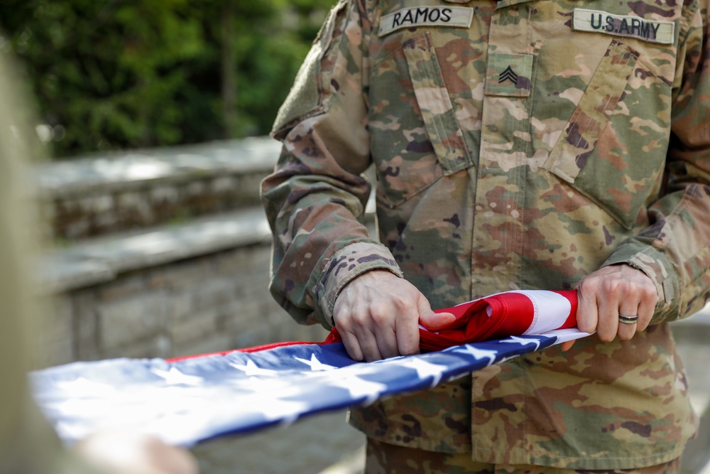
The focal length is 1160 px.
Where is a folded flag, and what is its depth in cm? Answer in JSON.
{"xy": [286, 376], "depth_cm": 127.6}
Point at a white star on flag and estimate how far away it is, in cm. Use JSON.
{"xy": [356, 384], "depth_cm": 117.2}
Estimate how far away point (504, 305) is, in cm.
137.3
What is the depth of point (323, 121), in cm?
156.7
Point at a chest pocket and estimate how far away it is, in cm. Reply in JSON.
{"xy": [616, 136], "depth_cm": 149.3}
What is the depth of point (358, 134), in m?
1.604
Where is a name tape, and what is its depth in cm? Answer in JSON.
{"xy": [623, 25], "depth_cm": 148.7}
